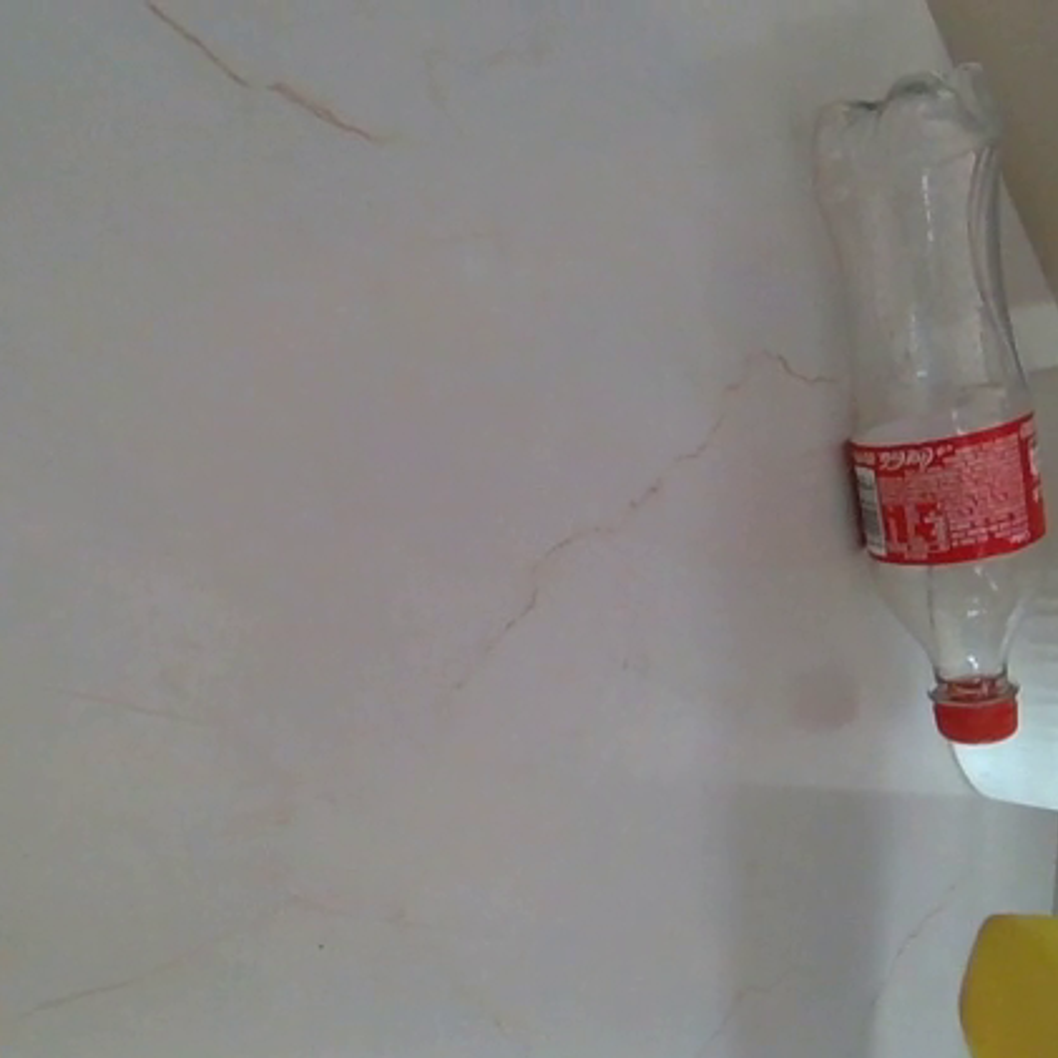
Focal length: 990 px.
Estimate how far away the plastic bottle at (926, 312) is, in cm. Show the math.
Real span ≈ 23.2 cm
Endpoints: (899, 81), (977, 742)
Span in the image = √((977 - 899)² + (742 - 81)²) = 666 px
Distance from the camera = focal length · real span / span in the image = 990 · 23.2 / 666 = 34.5 cm
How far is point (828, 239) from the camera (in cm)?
36.3
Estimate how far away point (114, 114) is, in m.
0.160
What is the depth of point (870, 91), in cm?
39.7
